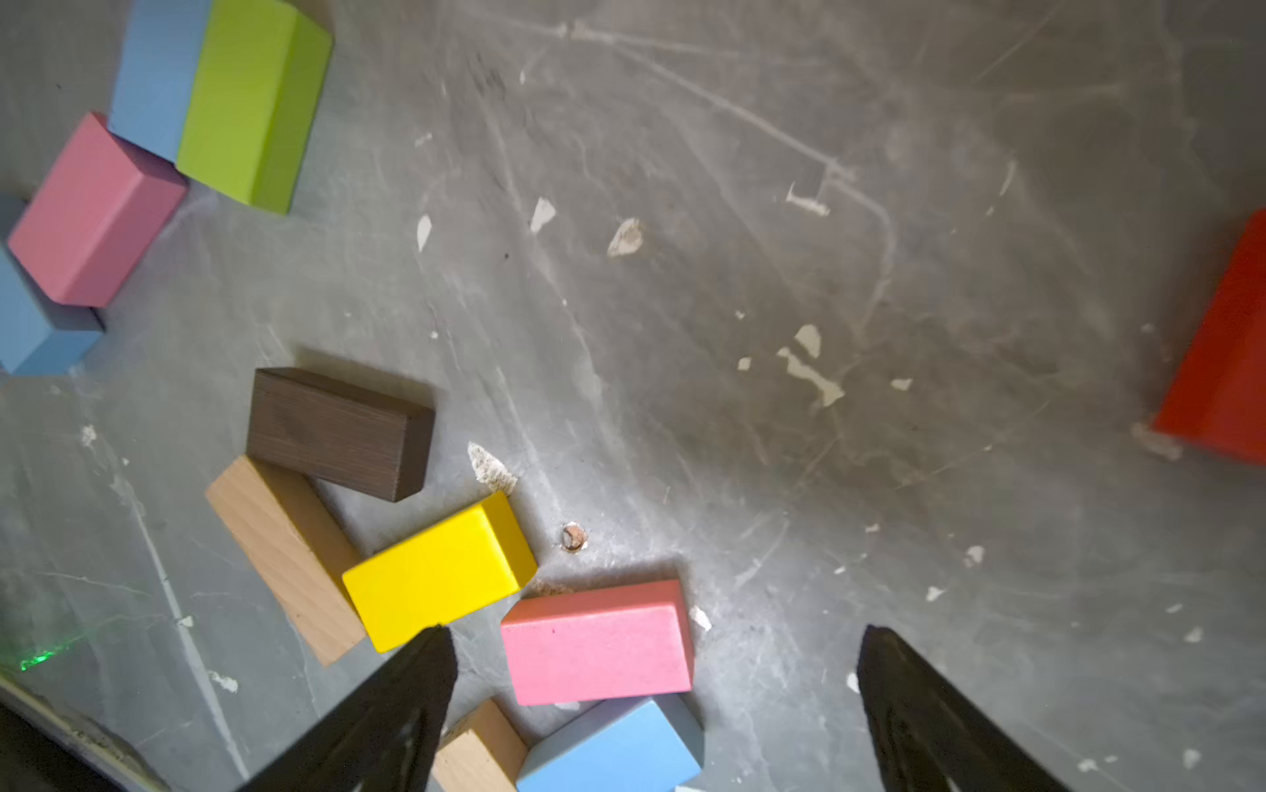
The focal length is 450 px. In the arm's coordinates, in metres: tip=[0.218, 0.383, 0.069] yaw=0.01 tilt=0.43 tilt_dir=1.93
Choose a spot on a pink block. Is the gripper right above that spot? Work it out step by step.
Pink block: at (591, 645)
Where the gripper would land: (676, 543)
Error right in the image ≈ -0.027 m
Error up in the image ≈ -0.029 m
Image right, in the arm's axes = (cos(yaw), sin(yaw)) = (cos(0.01), sin(0.01)) = (1.000, 0.010)
Image up, in the arm's axes = (-sin(yaw), cos(yaw)) = (-0.010, 1.000)
Move = error right · image right + error up · image up = -0.027 · (1.000, 0.010) + (-0.029) · (-0.010, 1.000) = (-0.027, -0.029) m
Goal = tip + move = (0.218, 0.383) + (-0.027, -0.029) = (0.191, 0.354) m
Distance to move = √((-0.027)² + (-0.029)²) = 0.040 m
Lined up (within 0.02 m)? 0.040 ≥ 0.02, so no
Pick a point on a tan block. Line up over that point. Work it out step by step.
Tan block: at (266, 501)
Where the gripper would land: (676, 543)
Error right in the image ≈ -0.148 m
Error up in the image ≈ 0.010 m
Image right, in the arm's axes = (cos(yaw), sin(yaw)) = (cos(0.01), sin(0.01)) = (1.000, 0.010)
Image up, in the arm's axes = (-sin(yaw), cos(yaw)) = (-0.010, 1.000)
Move = error right · image right + error up · image up = -0.148 · (1.000, 0.010) + 0.010 · (-0.010, 1.000) = (-0.148, 0.009) m
Goal = tip + move = (0.218, 0.383) + (-0.148, 0.009) = (0.070, 0.392) m
Distance to move = √((-0.148)² + 0.009²) = 0.148 m
Already lined up (within 0.02 m)? 0.148 ≥ 0.02, so no
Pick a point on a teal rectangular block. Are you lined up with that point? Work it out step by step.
Teal rectangular block: at (630, 746)
Where the gripper would land: (676, 543)
Error right in the image ≈ -0.014 m
Error up in the image ≈ -0.061 m
Image right, in the arm's axes = (cos(yaw), sin(yaw)) = (cos(0.01), sin(0.01)) = (1.000, 0.010)
Image up, in the arm's axes = (-sin(yaw), cos(yaw)) = (-0.010, 1.000)
Move = error right · image right + error up · image up = -0.014 · (1.000, 0.010) + (-0.061) · (-0.010, 1.000) = (-0.013, -0.061) m
Goal = tip + move = (0.218, 0.383) + (-0.013, -0.061) = (0.205, 0.322) m
Distance to move = √((-0.013)² + (-0.061)²) = 0.062 m
Lined up (within 0.02 m)? 0.062 ≥ 0.02, so no
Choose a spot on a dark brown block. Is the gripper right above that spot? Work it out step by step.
Dark brown block: at (331, 430)
Where the gripper would land: (676, 543)
Error right in the image ≈ -0.118 m
Error up in the image ≈ 0.036 m
Image right, in the arm's axes = (cos(yaw), sin(yaw)) = (cos(0.01), sin(0.01)) = (1.000, 0.010)
Image up, in the arm's axes = (-sin(yaw), cos(yaw)) = (-0.010, 1.000)
Move = error right · image right + error up · image up = -0.118 · (1.000, 0.010) + 0.036 · (-0.010, 1.000) = (-0.118, 0.035) m
Goal = tip + move = (0.218, 0.383) + (-0.118, 0.035) = (0.100, 0.418) m
Distance to move = √((-0.118)² + 0.035²) = 0.123 m
Lined up (within 0.02 m)? 0.123 ≥ 0.02, so no
